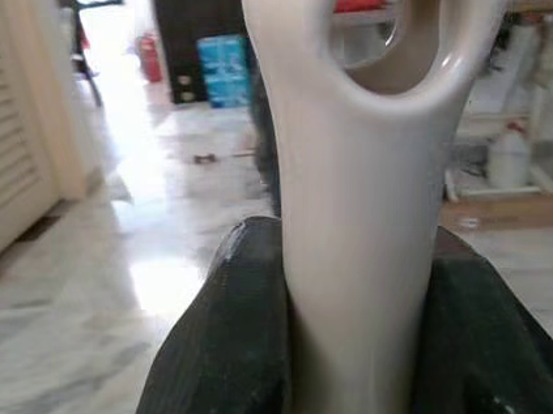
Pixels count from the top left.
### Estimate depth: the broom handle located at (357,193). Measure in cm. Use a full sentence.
The estimated depth of the broom handle located at (357,193) from the camera is 6.2 centimeters.

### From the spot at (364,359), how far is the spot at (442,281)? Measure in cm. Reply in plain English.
Straight-line distance, the spot at (364,359) to the spot at (442,281): 1.5 centimeters.

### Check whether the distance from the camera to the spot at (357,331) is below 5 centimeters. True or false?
False.

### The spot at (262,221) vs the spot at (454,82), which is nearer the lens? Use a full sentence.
When the spot at (262,221) and the spot at (454,82) are compared by distance to the camera, the closer is the spot at (454,82).

